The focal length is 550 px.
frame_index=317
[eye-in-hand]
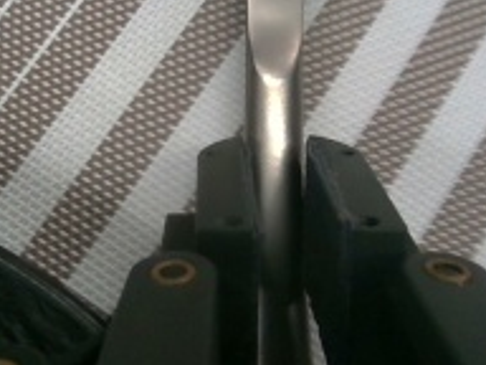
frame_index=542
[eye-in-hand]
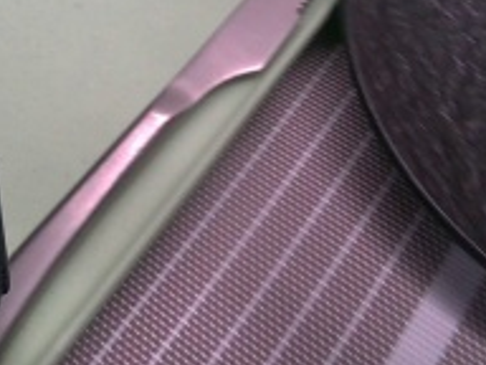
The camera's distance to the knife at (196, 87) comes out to 18.1 cm.
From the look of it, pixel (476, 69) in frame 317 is 12.2 cm from the camera.
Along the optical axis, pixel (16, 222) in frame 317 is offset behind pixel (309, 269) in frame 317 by 2.4 cm.
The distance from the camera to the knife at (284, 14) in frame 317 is 9.7 cm.
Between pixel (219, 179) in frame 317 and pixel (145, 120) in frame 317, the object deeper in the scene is pixel (145, 120) in frame 317.
